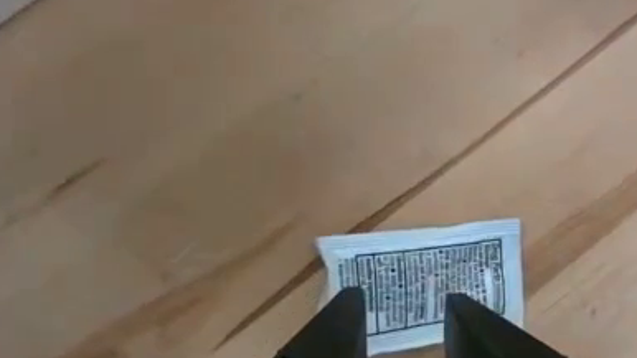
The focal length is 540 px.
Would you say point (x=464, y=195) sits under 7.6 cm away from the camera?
No

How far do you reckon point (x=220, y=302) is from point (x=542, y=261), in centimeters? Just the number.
9.0

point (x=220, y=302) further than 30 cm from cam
No

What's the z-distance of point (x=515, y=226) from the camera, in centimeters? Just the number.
14.6

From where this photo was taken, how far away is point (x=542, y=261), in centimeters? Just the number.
14.7

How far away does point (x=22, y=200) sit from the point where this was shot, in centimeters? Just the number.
13.8

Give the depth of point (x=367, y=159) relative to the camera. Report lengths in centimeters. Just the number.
14.4

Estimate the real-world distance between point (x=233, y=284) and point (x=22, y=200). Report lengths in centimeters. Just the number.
5.6

